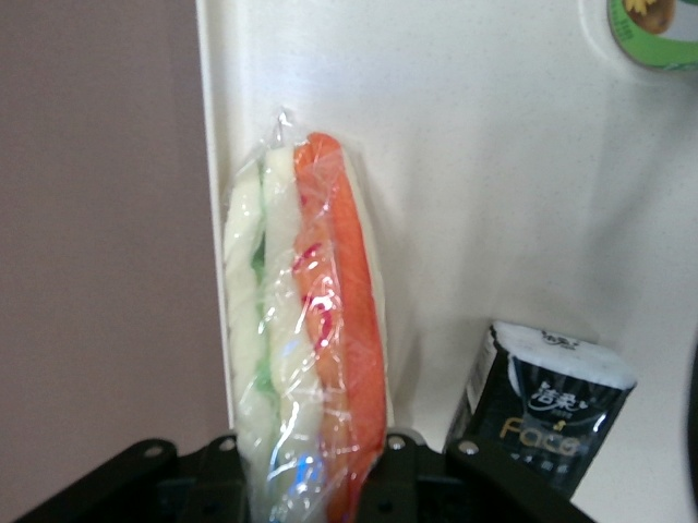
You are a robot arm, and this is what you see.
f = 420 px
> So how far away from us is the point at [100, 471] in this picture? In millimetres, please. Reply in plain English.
From the lens, the point at [100, 471] is about 91mm away.
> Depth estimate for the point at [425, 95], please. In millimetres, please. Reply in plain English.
Along the camera's viewing axis, the point at [425, 95] is 155mm out.
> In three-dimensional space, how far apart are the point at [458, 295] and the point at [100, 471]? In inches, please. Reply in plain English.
As the crow flies, the point at [458, 295] to the point at [100, 471] is 5.5in.
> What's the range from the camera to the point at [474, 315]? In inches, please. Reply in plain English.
From the viewpoint of this photo, the point at [474, 315] is 7.2in away.
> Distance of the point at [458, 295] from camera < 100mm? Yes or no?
no
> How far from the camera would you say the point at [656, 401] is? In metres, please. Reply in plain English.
In camera coordinates, the point at [656, 401] has a depth of 0.188m.
